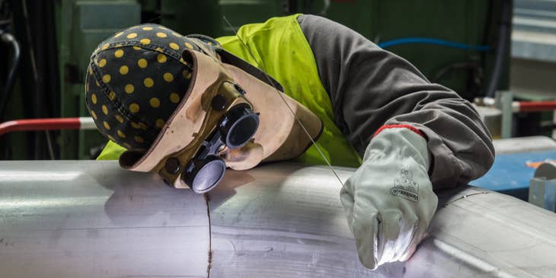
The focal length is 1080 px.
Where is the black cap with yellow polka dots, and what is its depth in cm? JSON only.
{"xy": [139, 81], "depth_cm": 155.7}
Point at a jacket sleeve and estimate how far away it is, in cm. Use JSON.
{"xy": [397, 102], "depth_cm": 172.9}
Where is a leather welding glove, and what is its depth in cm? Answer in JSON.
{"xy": [390, 198], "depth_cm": 142.4}
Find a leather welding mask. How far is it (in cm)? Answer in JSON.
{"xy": [225, 126], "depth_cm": 153.3}
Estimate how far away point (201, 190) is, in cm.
156.4
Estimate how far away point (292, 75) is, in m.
1.852
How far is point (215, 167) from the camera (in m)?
1.556
